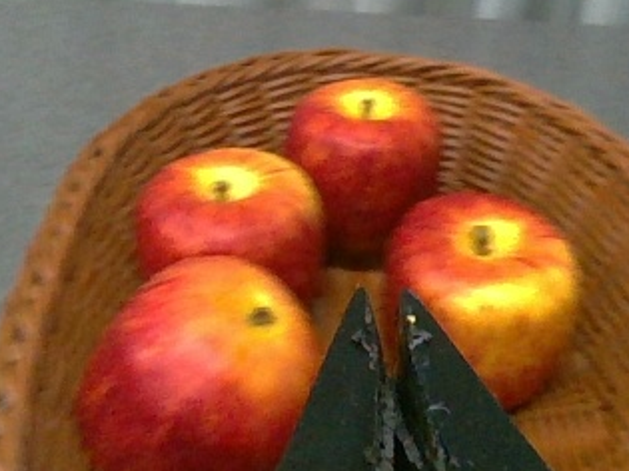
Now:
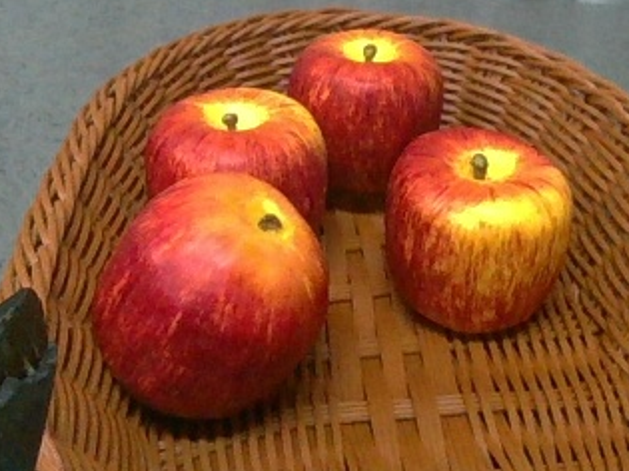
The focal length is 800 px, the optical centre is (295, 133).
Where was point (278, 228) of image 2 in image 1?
[270, 322]
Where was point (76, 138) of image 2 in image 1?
[61, 205]
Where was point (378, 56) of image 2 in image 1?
[376, 111]
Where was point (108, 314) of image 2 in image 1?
[93, 416]
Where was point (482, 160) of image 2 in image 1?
[484, 232]
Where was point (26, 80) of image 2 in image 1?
[14, 116]
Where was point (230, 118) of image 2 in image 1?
[221, 186]
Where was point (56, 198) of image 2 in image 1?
[38, 279]
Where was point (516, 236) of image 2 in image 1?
[519, 320]
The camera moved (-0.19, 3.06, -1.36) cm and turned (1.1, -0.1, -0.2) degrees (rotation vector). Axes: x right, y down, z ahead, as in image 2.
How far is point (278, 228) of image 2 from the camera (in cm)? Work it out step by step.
In image 1: (270, 322)
Lens distortion: small
Without the rotation = (270, 322) rotated by (-1.1, 0.1, 0.2) degrees = (271, 338)
Disparity in y = 338 - 228 = 110 px
Pixels from centre = 338 - 133 = 205 px
Depth = (focal length * move down - pixels from centre * move ahead) / disparity = (800 * 3.06 - 205 * (-1.36)) / 110 = (2448 - (-278.8)) / 110 = 2726.8 / 110 = 24.8 cm
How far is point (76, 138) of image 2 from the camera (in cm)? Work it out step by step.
In image 1: (61, 205)
Lens distortion: small
Without the rotation = (61, 205) rotated by (-1.1, 0.1, 0.2) degrees = (62, 220)
Disparity in y = 220 - 138 = 82 px
Pixels from centre = 220 - 133 = 87 px
Depth = (focal length * move down - pixels from centre * move ahead) / disparity = (800 * 3.06 - 87 * (-1.36)) / 82 = (2448 - (-118.32)) / 82 = 2566.32 / 82 = 31.3 cm
